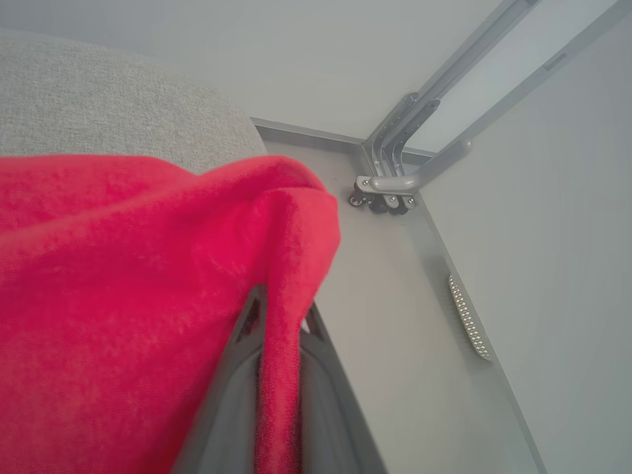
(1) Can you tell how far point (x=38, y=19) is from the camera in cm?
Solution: 37.9
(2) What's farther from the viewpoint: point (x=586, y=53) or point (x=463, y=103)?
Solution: point (x=463, y=103)
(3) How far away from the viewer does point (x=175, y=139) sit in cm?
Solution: 21.2
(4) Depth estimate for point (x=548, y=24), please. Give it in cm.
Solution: 56.3
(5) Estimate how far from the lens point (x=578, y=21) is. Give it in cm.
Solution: 53.2
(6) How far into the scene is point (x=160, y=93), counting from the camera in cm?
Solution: 22.9
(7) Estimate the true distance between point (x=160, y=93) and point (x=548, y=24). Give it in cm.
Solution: 64.7
